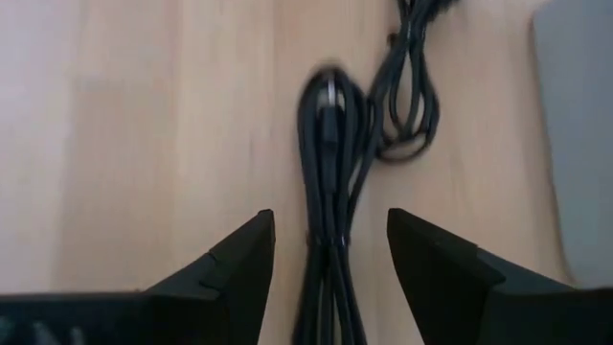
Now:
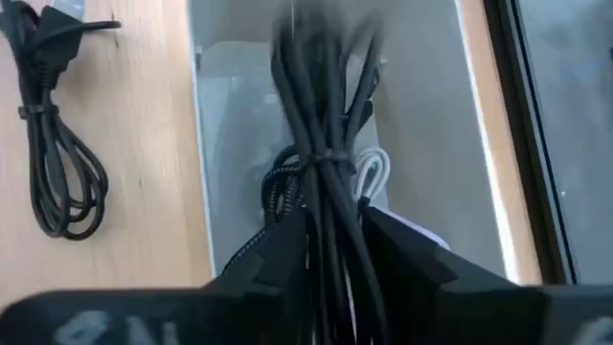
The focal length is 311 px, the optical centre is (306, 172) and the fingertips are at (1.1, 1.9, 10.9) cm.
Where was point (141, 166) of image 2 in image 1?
[478, 106]
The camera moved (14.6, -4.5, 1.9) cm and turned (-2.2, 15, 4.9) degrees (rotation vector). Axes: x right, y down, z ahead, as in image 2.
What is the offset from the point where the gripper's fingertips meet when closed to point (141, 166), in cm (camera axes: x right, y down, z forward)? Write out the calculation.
In image 1: (478, 106)
Lens distortion: small
Without the rotation = (478, 106) rotated by (2.2, -15, -4.9) degrees = (378, 90)
Parallax in x = 378 − 141 = 237 px
Pixels from centre = 378 − 306 = 72 px
Depth = (focal length × move right − pixels from centre × move ahead) ÷ parallax = (311 × 14.6 − 72 × 1.9) ÷ 237 = (4540.6 − 136.8) ÷ 237 = 4403.8 ÷ 237 = 18.6 cm
Right of the camera = (x − centre x) × depth ÷ focal length = (141 − 306) × 18.6 ÷ 311 = -9.9 cm
Down from the camera = (y − centre y) × depth ÷ focal length = (166 − 172) × 18.6 ÷ 311 = -0.4 cm
Offset = (right, down, depth) − fingertips = (-9.9, -0.4, 18.6) − (1.1, 1.9, 10.9) = (-11.0, -2.3, 7.7) cm
Between the fingers? no
